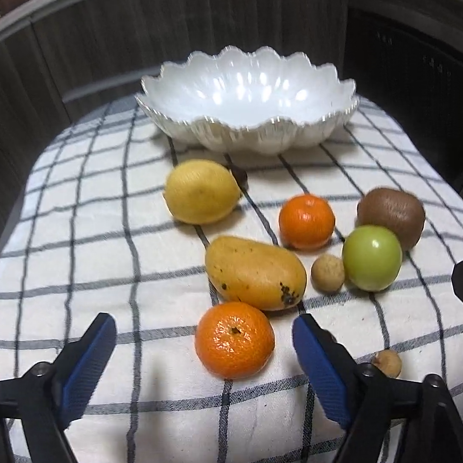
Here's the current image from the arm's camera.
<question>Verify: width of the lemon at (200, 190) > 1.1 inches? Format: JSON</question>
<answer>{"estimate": true}</answer>
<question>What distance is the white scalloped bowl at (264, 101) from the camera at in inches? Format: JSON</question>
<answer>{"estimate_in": 13.9}</answer>
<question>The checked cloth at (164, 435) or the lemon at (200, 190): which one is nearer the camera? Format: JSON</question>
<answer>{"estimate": "checked cloth"}</answer>
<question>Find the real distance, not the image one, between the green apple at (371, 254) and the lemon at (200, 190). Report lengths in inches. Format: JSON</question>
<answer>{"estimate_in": 5.3}</answer>
